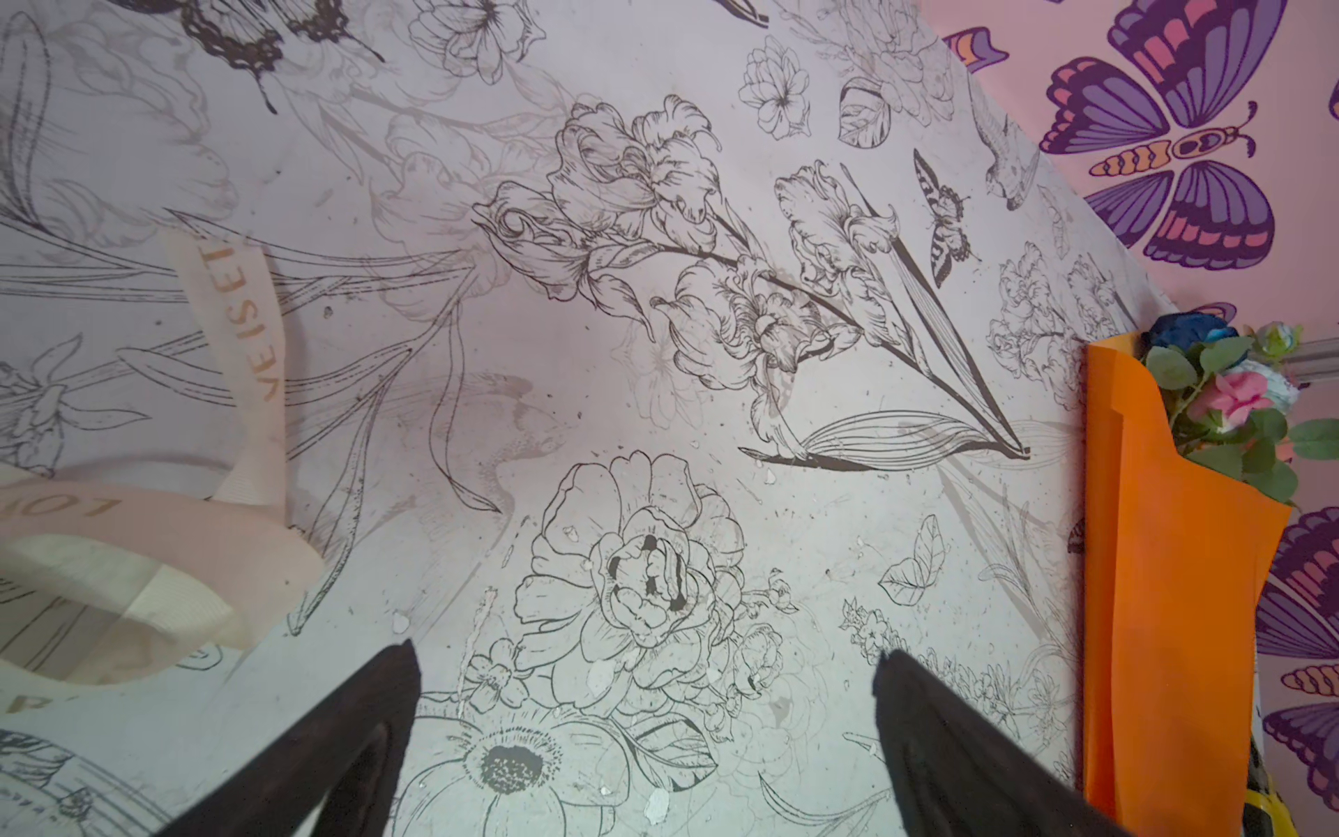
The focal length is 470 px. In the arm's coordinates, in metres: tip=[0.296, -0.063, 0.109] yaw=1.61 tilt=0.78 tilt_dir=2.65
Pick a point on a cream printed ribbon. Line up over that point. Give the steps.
Cream printed ribbon: pixel (264, 436)
Going straight down, the gripper lands at: (521, 596)
Offset right in the picture ≈ -0.085 m
Offset up in the picture ≈ 0.053 m
Picture right, in the arm's axes = (cos(yaw), sin(yaw)) = (cos(1.61), sin(1.61)) = (-0.039, 0.999)
Picture up, in the arm's axes = (-sin(yaw), cos(yaw)) = (-0.999, -0.039)
Move = offset right · picture right + offset up · picture up = -0.085 · (-0.039, 0.999) + 0.053 · (-0.999, -0.039) = (-0.050, -0.087) m
Target = tip + move = (0.296, -0.063) + (-0.050, -0.087) = (0.246, -0.150) m
Length of the move = √((-0.050)² + (-0.087)²) = 0.100 m
Lined up to begin with (within 0.02 m)? 0.100 ≥ 0.02, so no
